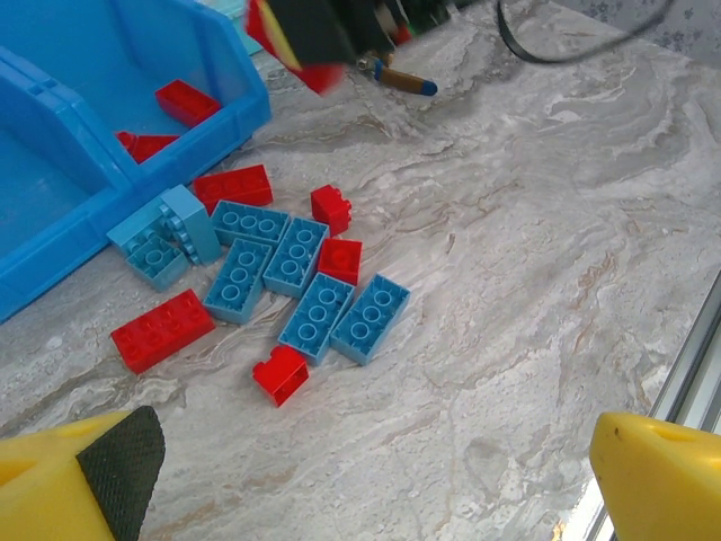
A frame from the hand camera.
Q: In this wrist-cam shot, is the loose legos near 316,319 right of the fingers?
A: No
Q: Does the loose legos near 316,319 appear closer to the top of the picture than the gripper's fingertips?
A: Yes
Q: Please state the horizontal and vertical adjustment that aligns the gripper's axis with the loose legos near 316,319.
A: Left: 41 mm / down: 103 mm
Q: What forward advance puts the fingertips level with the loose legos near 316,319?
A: 213 mm
